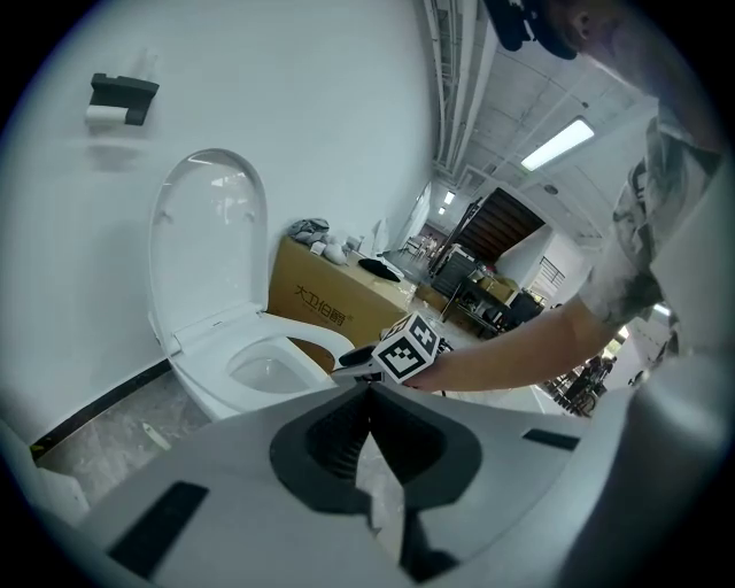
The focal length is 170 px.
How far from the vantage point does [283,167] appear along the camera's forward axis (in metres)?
0.656

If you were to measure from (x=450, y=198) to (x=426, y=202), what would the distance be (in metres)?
0.725

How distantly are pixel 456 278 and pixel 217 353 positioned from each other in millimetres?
3620

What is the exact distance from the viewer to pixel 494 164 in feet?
7.376

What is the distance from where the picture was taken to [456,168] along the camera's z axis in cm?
276.4

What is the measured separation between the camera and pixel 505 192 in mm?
2648

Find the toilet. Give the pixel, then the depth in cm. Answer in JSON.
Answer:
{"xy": [258, 357], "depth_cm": 59.9}

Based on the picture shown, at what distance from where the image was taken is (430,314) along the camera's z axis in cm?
296.8

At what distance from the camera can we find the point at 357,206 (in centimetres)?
153.4

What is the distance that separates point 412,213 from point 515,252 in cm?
272.5

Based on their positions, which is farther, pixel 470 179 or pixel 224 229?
pixel 470 179

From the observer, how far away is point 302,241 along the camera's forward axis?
0.953m

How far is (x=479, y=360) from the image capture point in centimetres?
23.2

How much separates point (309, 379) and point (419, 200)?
4.551 metres

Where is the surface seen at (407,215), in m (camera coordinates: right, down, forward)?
(0.883, -1.779, 3.666)

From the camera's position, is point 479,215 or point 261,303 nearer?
point 261,303

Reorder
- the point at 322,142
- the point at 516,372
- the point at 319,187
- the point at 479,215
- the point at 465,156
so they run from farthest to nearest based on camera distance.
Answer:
the point at 479,215
the point at 465,156
the point at 319,187
the point at 322,142
the point at 516,372

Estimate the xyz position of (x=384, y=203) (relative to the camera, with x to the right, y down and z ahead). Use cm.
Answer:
(21.0, -116.8, 209.0)
